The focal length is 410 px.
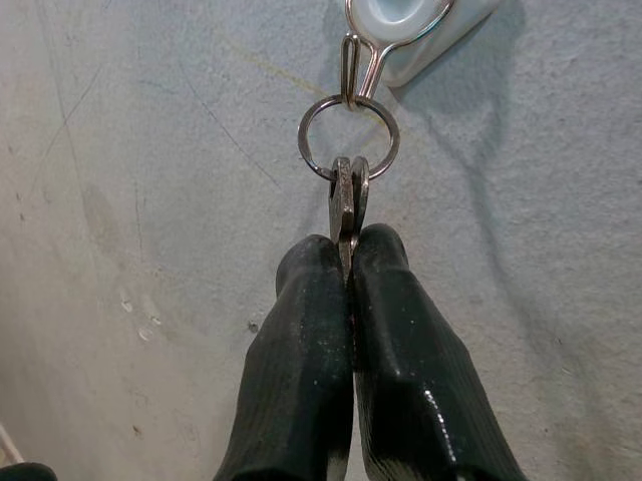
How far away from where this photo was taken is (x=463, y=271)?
5.01 inches

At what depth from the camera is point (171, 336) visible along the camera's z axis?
0.273 metres

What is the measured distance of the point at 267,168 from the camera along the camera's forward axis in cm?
17.0

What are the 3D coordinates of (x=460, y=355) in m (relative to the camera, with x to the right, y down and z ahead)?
(0.022, 0.019, 0.064)

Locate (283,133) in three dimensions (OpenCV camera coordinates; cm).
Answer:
(-1.5, -4.0, 15.8)

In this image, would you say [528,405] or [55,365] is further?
[55,365]

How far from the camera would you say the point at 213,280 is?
220 millimetres

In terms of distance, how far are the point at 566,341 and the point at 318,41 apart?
120 mm

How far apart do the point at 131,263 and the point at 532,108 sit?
0.863 ft

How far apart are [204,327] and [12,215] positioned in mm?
363

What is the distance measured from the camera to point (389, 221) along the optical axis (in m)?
0.139

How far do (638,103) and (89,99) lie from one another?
278 millimetres

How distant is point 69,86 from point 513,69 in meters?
0.279

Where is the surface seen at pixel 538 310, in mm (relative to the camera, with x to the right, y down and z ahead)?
(63, 21, 117)

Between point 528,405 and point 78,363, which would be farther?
point 78,363

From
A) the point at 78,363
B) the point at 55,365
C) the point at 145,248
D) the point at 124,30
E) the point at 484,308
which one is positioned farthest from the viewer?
the point at 55,365

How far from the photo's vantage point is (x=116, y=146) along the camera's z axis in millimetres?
248

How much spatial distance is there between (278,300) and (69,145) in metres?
0.294

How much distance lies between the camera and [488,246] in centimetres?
12.1

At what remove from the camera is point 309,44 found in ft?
0.454

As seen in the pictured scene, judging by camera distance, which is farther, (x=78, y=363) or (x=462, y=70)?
(x=78, y=363)

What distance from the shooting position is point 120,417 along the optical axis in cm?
39.7

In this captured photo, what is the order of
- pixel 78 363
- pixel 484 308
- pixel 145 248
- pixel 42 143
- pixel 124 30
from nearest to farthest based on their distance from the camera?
pixel 484 308 → pixel 124 30 → pixel 145 248 → pixel 42 143 → pixel 78 363
